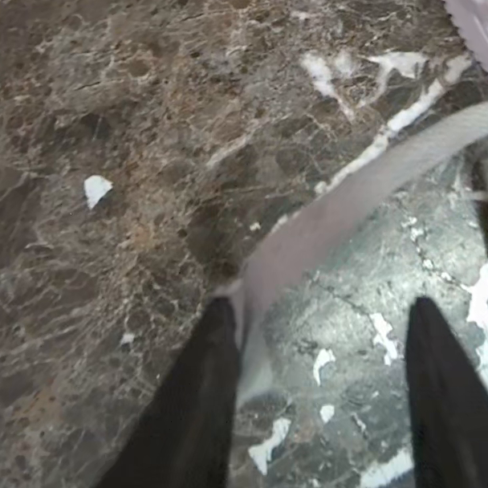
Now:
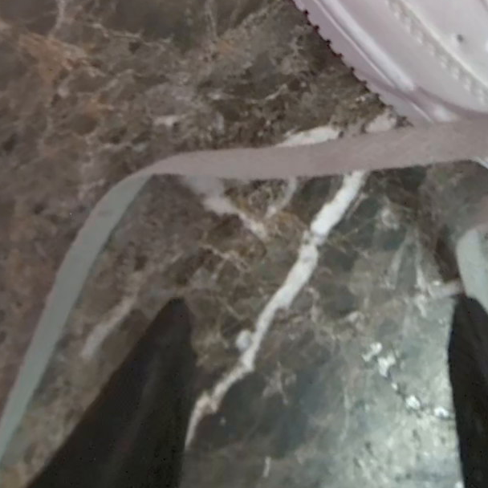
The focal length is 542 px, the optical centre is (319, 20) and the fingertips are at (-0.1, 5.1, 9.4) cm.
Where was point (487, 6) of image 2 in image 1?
out of view
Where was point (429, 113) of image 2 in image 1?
out of view
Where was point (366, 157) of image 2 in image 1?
[443, 85]
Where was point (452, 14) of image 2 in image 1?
out of view
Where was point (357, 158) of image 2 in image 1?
[435, 83]
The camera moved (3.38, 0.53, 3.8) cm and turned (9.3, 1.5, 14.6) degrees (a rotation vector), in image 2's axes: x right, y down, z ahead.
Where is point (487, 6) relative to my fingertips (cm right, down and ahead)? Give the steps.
Match in image 1: out of view, so can't triangulate
Estimated depth ≈ 9.8 cm
Right of the camera = (x - centre x) · depth / focal length = (487 - 319) · 9.8 / 542 = 3.0 cm
Down from the camera = (y - centre y) · depth / focal length = (6 - 20) · 9.8 / 542 = -0.3 cm
Offset = (right, down, depth) - fingertips = (3.0, -0.3, 9.8) - (-0.1, 5.1, 9.4) = (3.1, -5.4, 0.4) cm
Between the fingers? no
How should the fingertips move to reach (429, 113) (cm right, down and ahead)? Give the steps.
Match in image 1: out of view, so can't triangulate
Estimated depth ≈ 12.9 cm
Right of the camera = (x - centre x) · depth / focal length = (429 - 319) · 12.9 / 542 = 2.6 cm
Down from the camera = (y - centre y) · depth / focal length = (113 - 20) · 12.9 / 542 = 2.2 cm
Offset = (right, down, depth) - fingertips = (2.6, 2.2, 12.9) - (-0.1, 5.1, 9.4) = (2.7, -2.9, 3.5) cm
Between the fingers? no
